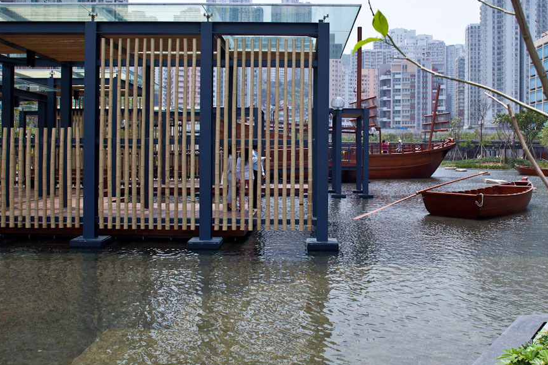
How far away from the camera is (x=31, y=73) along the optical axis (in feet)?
45.6

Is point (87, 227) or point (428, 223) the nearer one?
point (87, 227)

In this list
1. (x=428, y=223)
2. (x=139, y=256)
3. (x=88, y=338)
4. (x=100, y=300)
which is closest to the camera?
(x=88, y=338)

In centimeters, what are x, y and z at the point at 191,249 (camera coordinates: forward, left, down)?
(774, 117, 95)

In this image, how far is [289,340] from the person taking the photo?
13.2ft

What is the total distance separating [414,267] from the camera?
6.60 meters

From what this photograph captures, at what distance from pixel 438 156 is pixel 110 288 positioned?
2737cm

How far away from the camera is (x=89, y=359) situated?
3.70 metres

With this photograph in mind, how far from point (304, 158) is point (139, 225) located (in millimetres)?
19570

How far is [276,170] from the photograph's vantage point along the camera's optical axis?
766cm

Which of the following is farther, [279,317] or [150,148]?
[150,148]

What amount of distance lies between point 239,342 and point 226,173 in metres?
4.11

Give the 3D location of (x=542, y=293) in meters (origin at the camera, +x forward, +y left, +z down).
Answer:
(5.30, -2.72, 1.12)

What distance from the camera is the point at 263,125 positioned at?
19214mm

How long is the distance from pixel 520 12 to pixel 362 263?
5827 millimetres

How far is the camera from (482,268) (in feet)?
21.3

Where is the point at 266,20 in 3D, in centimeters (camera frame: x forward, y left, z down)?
(752, 10, -227)

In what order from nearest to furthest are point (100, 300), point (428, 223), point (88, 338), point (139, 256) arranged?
point (88, 338) → point (100, 300) → point (139, 256) → point (428, 223)

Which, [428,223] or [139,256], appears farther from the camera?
[428,223]

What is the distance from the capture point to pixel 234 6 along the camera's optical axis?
7603 millimetres

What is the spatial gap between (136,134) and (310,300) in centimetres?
388

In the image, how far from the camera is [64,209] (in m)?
9.52

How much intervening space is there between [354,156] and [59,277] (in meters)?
25.5
